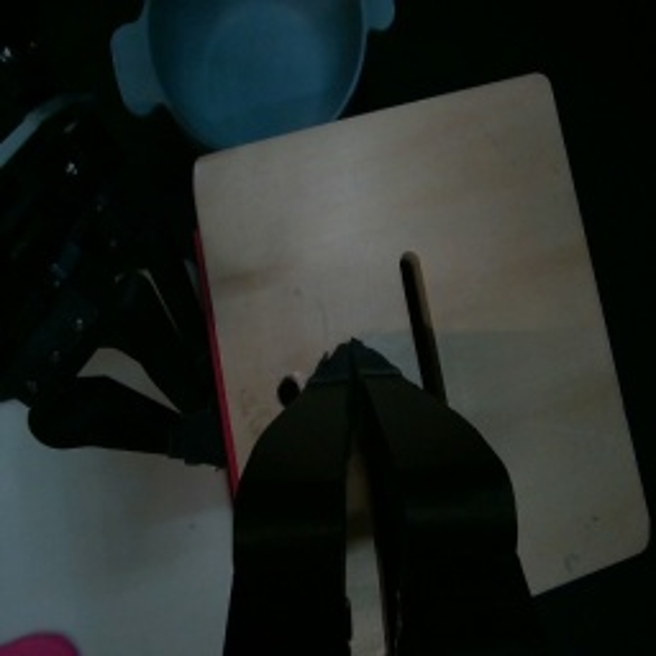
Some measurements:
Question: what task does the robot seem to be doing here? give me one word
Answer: manipulation

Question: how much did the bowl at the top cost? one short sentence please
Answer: i can't tell what the bowl cost from a photo.

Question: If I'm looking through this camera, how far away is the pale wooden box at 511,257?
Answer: 15 cm, roughly.

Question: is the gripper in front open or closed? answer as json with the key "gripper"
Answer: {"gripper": "closed"}

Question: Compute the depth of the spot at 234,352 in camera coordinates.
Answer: Somewhere near 14 cm.

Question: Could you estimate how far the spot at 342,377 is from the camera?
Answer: The depth is 11 cm.

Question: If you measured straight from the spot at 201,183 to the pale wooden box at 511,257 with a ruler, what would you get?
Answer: roughly 11 cm

